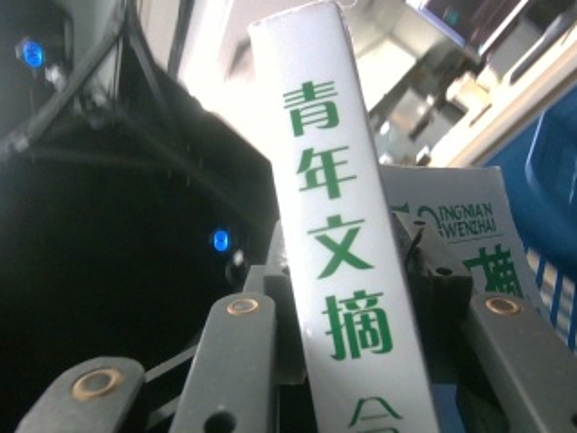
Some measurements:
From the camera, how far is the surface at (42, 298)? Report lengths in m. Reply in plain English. Roughly 1.32 metres.
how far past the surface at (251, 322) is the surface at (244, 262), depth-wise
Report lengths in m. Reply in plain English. That's about 1.54 metres.
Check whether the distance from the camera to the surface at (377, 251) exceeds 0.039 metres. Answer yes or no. Yes
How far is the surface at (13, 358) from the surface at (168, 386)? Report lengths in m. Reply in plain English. approx 1.44 metres
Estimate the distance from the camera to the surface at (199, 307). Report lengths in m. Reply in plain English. Its depth is about 1.49 metres.
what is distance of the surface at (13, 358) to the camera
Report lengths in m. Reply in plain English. I'd say 1.21 metres.
